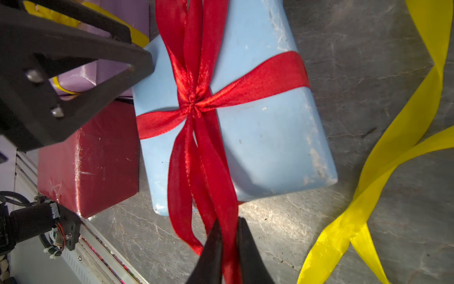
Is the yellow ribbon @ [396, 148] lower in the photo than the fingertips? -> Nope
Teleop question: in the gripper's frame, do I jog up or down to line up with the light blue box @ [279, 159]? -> up
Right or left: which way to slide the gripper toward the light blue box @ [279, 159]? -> right
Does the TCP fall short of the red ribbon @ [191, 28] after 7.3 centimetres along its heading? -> Nope
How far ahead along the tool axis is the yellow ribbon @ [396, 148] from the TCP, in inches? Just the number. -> 1.7
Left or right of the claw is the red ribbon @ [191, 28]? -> left
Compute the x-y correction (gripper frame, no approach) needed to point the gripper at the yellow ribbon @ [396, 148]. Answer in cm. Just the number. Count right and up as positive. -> [12.8, 2.7]
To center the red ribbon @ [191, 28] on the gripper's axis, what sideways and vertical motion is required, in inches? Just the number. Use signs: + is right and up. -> [-0.9, 3.9]
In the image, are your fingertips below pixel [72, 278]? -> Nope
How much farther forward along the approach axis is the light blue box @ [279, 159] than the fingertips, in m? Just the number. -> 0.007
